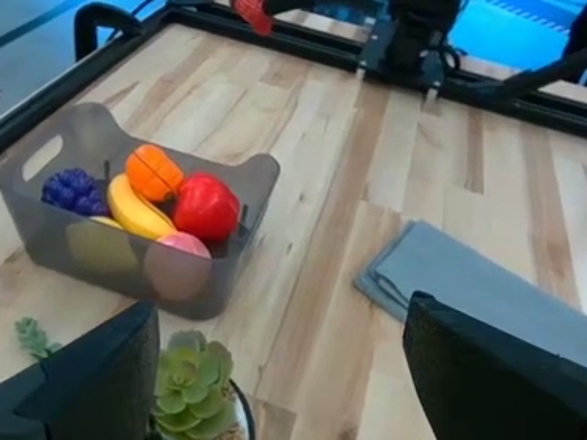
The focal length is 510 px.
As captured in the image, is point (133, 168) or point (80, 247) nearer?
point (80, 247)

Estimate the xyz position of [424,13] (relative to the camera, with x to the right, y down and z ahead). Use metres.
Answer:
(0.172, -0.276, 0.704)

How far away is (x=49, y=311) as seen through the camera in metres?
0.37

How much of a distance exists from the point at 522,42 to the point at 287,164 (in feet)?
10.38

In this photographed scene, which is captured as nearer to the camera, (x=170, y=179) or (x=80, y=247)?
(x=80, y=247)

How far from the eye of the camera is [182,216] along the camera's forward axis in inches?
16.46

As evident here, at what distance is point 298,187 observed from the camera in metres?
0.55

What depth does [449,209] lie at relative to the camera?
1.870 feet

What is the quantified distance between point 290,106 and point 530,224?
0.32m

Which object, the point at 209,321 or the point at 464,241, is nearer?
the point at 209,321

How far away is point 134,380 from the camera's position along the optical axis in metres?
0.08

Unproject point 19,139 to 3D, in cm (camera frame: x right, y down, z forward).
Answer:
(-29.2, -8.7, 50.7)

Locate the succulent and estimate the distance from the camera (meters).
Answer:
(193, 391), 0.267 meters

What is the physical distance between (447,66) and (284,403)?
60.4 cm

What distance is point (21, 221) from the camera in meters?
0.36

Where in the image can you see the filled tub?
[42, 198]

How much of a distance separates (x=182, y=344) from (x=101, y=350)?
8.68 inches

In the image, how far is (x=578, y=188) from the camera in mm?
652

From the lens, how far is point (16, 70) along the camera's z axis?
2262mm
